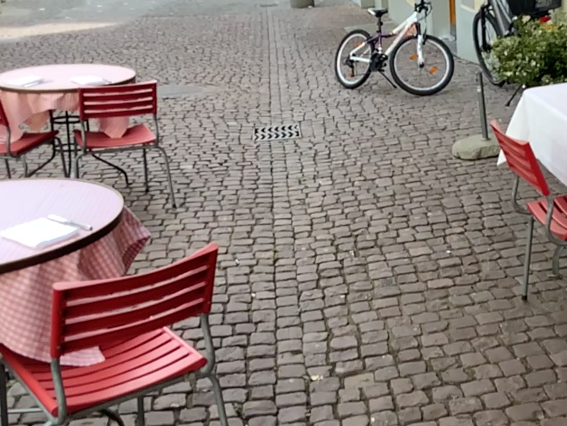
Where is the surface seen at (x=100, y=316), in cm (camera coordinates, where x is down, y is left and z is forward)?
(26, 47, 250)

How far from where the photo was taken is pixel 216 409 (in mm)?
3216

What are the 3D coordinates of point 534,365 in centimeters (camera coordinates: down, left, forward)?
(52, -85, 317)

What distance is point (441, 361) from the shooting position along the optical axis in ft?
10.9

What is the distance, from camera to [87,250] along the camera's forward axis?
2.68 metres

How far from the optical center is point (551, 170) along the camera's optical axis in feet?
11.8

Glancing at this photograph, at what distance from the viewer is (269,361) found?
3.53 metres

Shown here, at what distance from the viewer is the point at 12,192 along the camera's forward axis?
307 cm

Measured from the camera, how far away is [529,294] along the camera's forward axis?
147 inches

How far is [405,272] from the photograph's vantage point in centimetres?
419

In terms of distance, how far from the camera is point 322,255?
4562 millimetres
